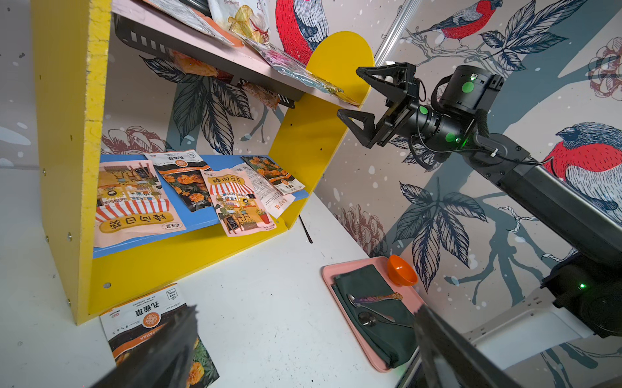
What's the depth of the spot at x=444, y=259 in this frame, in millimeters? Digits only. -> 760
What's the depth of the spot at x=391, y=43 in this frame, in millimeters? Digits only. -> 851
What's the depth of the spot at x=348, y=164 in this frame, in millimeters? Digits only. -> 1004
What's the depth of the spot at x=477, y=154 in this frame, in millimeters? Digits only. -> 333
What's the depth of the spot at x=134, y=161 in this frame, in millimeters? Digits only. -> 395
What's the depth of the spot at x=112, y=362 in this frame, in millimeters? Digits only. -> 303
